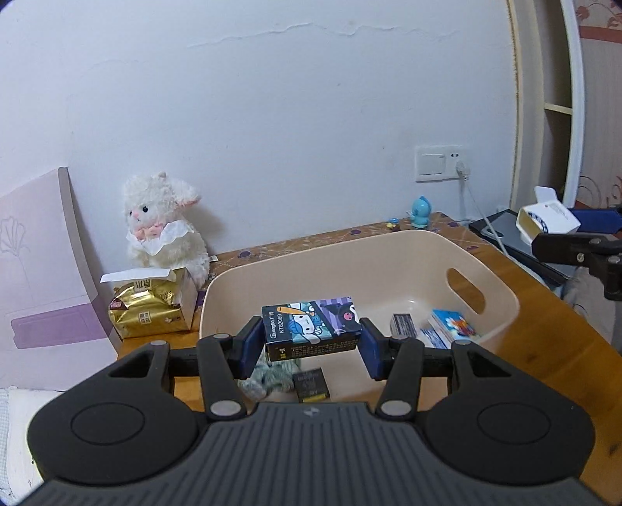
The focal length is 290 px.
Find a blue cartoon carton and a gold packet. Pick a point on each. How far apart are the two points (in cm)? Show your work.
Blue cartoon carton: pixel (325, 325), depth ≈ 13.9 cm
Gold packet: pixel (152, 304), depth ≈ 39.8 cm
Difference in the image plane ≈ 25.8 cm
Depth difference = 39.8 − 13.9 = 25.9 cm
Straight-line distance = √(difference in the image plane² + depth difference²) = √(25.8² + 25.9²) = 36.6 cm
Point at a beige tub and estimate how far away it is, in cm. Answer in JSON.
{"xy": [398, 271], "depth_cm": 39.7}
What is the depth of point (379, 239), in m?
0.372
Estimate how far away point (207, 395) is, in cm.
6.4
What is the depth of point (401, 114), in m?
0.581
